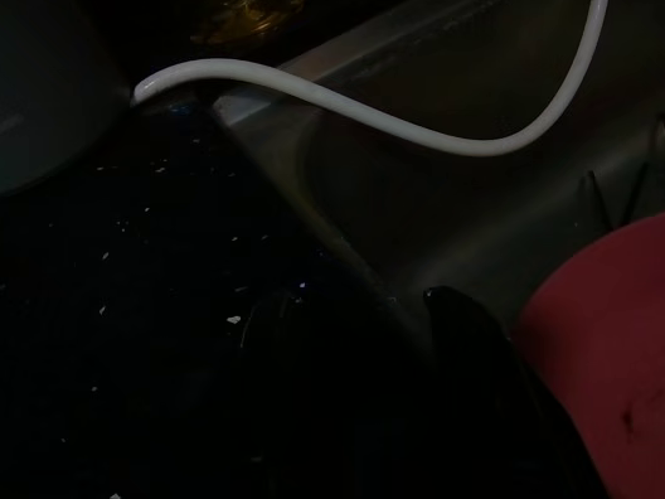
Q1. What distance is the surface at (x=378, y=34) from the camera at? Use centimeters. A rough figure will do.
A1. Roughly 31 centimeters from the viewpoint.

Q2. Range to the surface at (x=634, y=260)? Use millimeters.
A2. Estimated at 248 millimeters.

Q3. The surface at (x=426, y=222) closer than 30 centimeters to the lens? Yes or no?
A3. No.

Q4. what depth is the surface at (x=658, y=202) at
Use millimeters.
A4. I'd say 435 millimeters.

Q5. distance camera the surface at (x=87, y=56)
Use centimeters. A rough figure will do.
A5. I'd say 24 centimeters.

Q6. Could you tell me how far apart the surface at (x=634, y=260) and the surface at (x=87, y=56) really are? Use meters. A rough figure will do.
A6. 0.28 meters or so.

